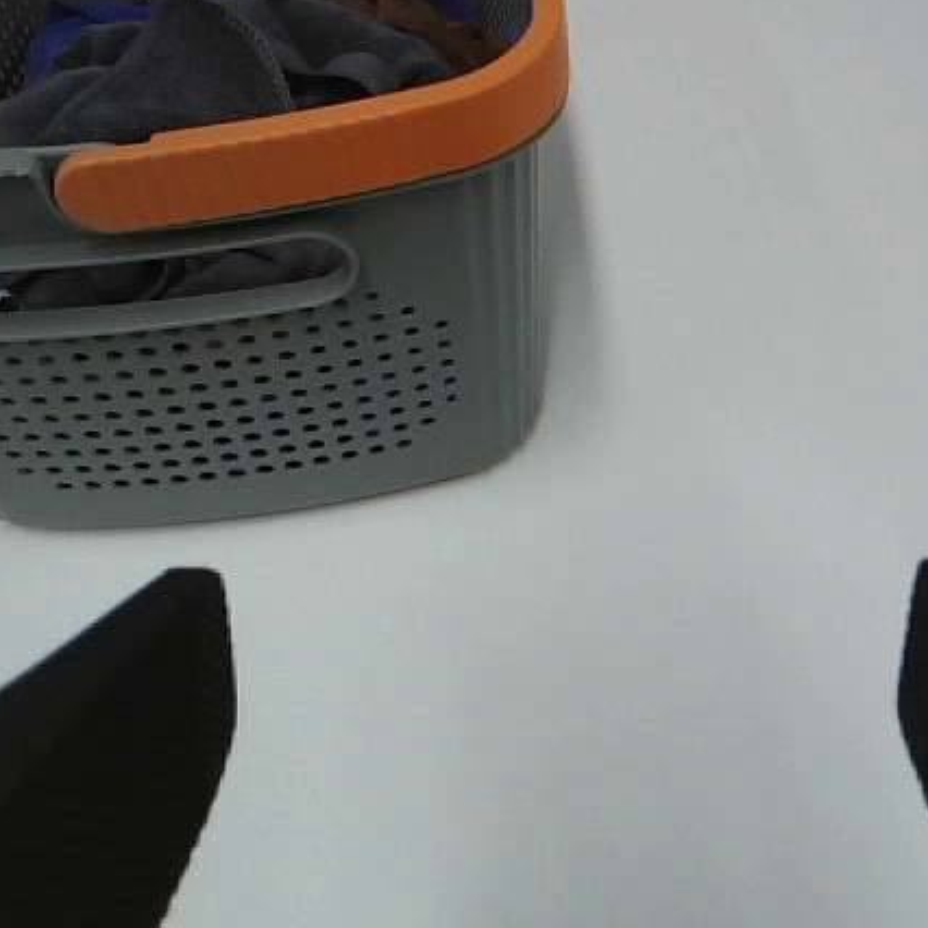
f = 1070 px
How far laterally do the gripper fingers have to travel to be aligned with the perforated grey basket located at (242, 406) (mm)? -> 107 to the left
Tell me the gap between the fingertips and the charcoal-grey towel located at (177, 68). (Unit: mm) Just the number. -> 380
Estimate the distance between the camera and the perforated grey basket located at (242, 406). (Unit: mm) Just the number. -> 368
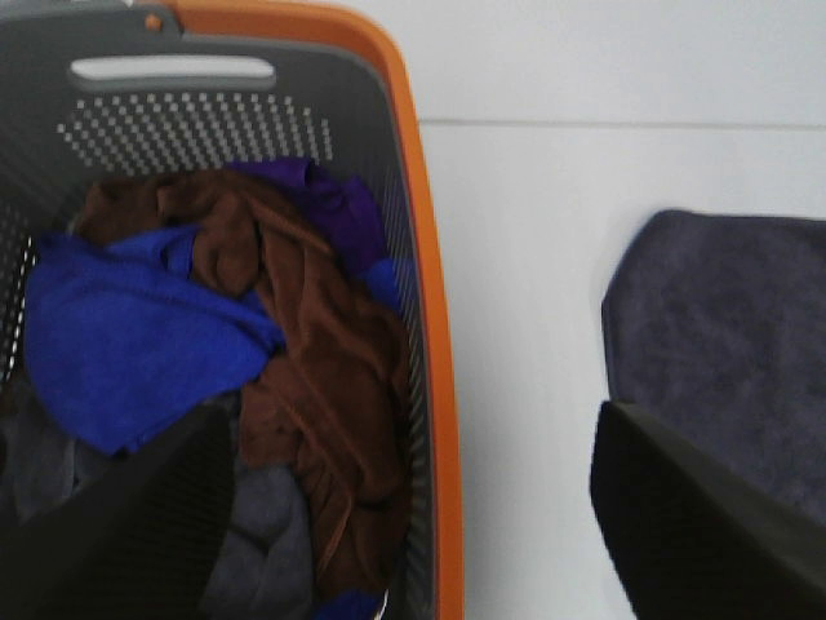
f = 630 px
How far laterally do the gripper fingers have to travel to be aligned with the basket located at (427, 323) (mm)? -> 10 to the right
Estimate the distance between the camera and the basket located at (427, 323). (Unit: mm) Just the number. -> 275
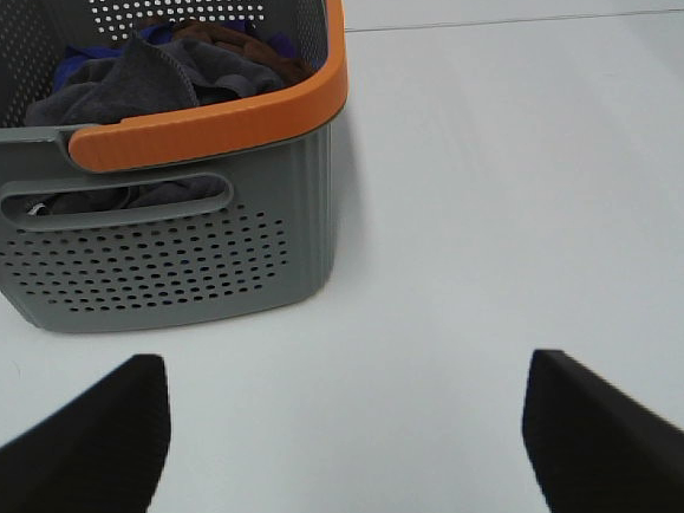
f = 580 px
How far laterally do the gripper fingers have to travel to be aligned with the grey perforated basket located at (158, 260) (mm)? -> 112 to the left
Estimate the distance between the camera and the grey perforated basket located at (158, 260). (Unit: mm) Just the number. -> 362
